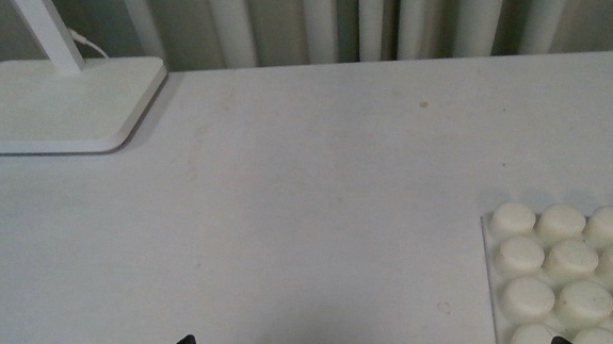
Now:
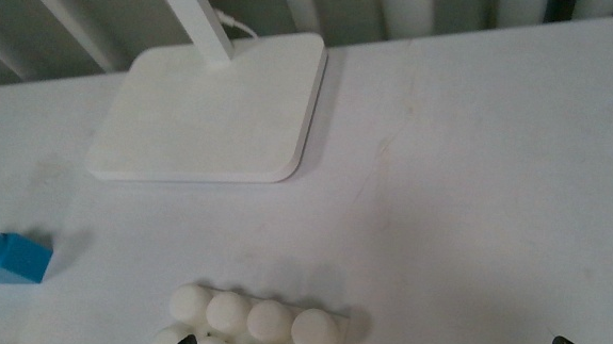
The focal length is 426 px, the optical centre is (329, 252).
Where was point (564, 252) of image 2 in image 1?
[324, 188]
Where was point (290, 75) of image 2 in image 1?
[130, 81]
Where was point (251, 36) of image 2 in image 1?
[102, 56]
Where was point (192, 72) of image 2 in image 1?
[41, 78]
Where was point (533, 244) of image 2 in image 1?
[303, 184]
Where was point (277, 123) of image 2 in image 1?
[111, 110]
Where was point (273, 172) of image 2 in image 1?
[99, 140]
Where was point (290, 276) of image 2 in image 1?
[101, 215]
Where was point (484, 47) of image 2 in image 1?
[289, 74]
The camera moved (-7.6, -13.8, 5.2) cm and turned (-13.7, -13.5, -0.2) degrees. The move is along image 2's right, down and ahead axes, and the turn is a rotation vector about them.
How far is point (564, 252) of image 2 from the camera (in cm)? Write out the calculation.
Match in image 1: (324, 188)
Lens distortion: small
Corrected for the turn = (324, 188) rotated by (13.7, 13.5, 0.2) degrees = (430, 74)
Shift in y = 74 - 252 = -178 px
Pixels from centre = 74 - 252 = -178 px
Depth = (focal length * move down - pixels from centre * move ahead) / shift = (426 * (-13.8) - (-178) * 5.2) / (-178) = (-5878.8 - (-925.6)) / (-178) = -4953.2 / (-178) = 27.8 cm
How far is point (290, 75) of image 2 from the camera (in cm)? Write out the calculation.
Match in image 1: (130, 81)
Lens distortion: small
Corrected for the turn = (130, 81) rotated by (13.7, 13.5, 0.2) degrees = (226, -32)
Shift in y = -32 - 75 = -107 px
Pixels from centre = -32 - 252 = -284 px
Depth = (focal length * move down - pixels from centre * move ahead) / shift = (426 * (-13.8) - (-284) * 5.2) / (-107) = (-5878.8 - (-1476.8)) / (-107) = -4402 / (-107) = 41.1 cm
